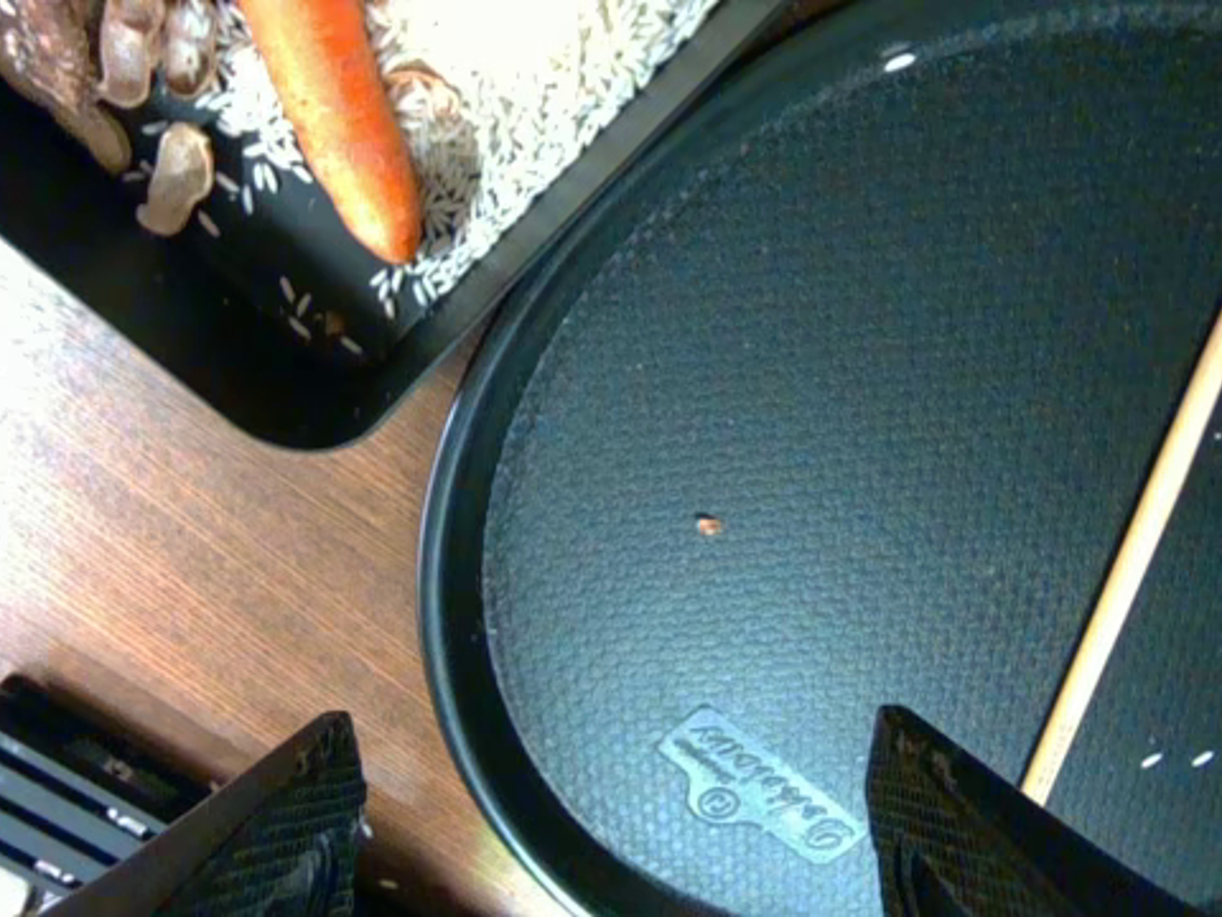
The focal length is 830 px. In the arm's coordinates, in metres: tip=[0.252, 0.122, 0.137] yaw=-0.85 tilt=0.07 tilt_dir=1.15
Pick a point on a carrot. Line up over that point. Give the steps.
Carrot: at (327, 115)
Where the gripper would land: (633, 380)
Error right in the picture ≈ -0.070 m
Error up in the picture ≈ 0.068 m
Picture right, in the arm's axes = (cos(yaw), sin(yaw)) = (cos(-0.85), sin(-0.85)) = (0.660, -0.751)
Picture up, in the arm's axes = (-sin(yaw), cos(yaw)) = (0.751, 0.660)
Move = error right * picture right + error up * picture up = -0.070 * (0.660, -0.751) + 0.068 * (0.751, 0.660) = (0.005, 0.097) m
Goal = tip + move = (0.252, 0.122) + (0.005, 0.097) = (0.257, 0.219) m
Length of the move = sqrt(0.005^2 + 0.097^2) = 0.097 m
Already lined up (within 0.02 m)? 0.097 >= 0.02, so no
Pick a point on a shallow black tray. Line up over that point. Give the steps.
Shallow black tray: at (288, 383)
Where the gripper would land: (633, 380)
Error right in the picture ≈ -0.091 m
Error up in the picture ≈ 0.000 m
Picture right, in the arm's axes = (cos(yaw), sin(yaw)) = (cos(-0.85), sin(-0.85)) = (0.660, -0.751)
Picture up, in the arm's axes = (-sin(yaw), cos(yaw)) = (0.751, 0.660)
Move = error right * picture right + error up * picture up = -0.091 * (0.660, -0.751) + 0.000 * (0.751, 0.660) = (-0.060, 0.068) m
Goal = tip + move = (0.252, 0.122) + (-0.060, 0.068) = (0.192, 0.190) m
Length of the move = sqrt((-0.060)^2 + 0.068^2) = 0.091 m
Already lined up (within 0.02 m)? 0.091 >= 0.02, so no
